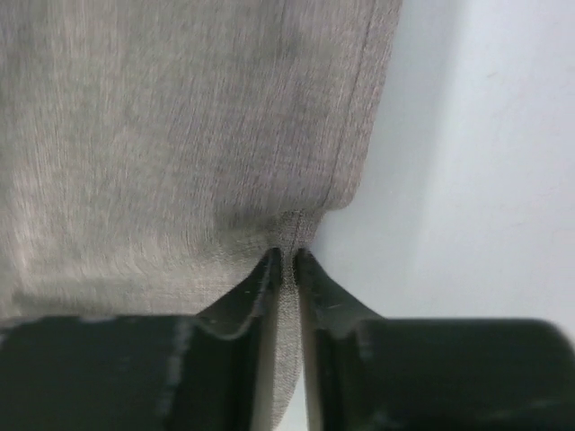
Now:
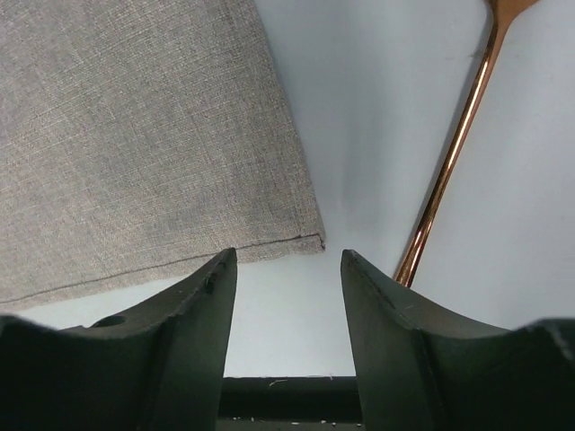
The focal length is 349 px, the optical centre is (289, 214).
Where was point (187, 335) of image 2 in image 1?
on the gripper
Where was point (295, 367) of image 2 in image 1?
out of view
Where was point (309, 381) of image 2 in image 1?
out of view
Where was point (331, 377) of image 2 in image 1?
out of view
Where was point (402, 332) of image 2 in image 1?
on the gripper
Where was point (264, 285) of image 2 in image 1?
out of view
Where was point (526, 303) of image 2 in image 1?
out of view
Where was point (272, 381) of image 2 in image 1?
out of view
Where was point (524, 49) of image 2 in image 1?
out of view
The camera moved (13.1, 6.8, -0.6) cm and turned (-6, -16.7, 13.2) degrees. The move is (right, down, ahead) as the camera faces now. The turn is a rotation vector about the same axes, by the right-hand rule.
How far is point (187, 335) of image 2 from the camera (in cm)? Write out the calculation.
Match in image 1: it moves with the camera, so can't triangulate
Estimated depth ~ 7.7 cm
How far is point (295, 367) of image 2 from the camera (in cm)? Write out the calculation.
Match in image 1: out of view, so can't triangulate
Estimated depth ~ 22.6 cm
